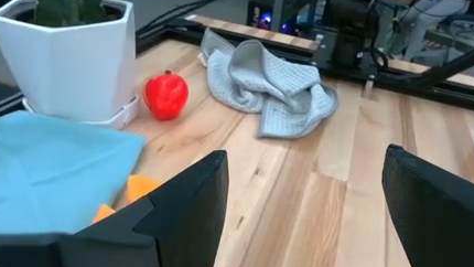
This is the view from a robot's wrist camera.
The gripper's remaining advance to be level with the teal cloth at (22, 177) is 20.0 cm.
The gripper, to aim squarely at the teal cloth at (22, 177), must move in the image down.
